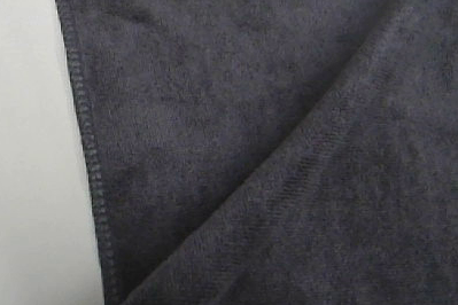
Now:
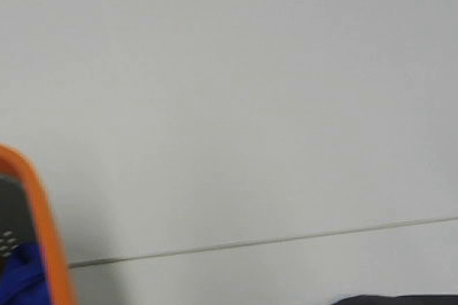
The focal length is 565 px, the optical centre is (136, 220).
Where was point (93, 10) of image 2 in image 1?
out of view
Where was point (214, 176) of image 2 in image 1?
out of view
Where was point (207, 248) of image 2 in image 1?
out of view
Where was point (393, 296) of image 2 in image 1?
out of view
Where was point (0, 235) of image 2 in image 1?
out of view
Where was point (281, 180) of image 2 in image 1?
out of view
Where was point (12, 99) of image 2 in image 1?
out of view
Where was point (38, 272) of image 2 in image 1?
out of view
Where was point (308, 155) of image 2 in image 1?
out of view
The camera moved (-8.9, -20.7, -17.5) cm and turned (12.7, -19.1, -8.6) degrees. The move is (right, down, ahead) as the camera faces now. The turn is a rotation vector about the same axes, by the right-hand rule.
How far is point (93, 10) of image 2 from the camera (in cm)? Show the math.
In image 1: out of view, so can't triangulate
Estimated depth ≈ 77.0 cm
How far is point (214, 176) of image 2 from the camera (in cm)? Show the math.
In image 1: out of view, so can't triangulate
Estimated depth ≈ 59.1 cm
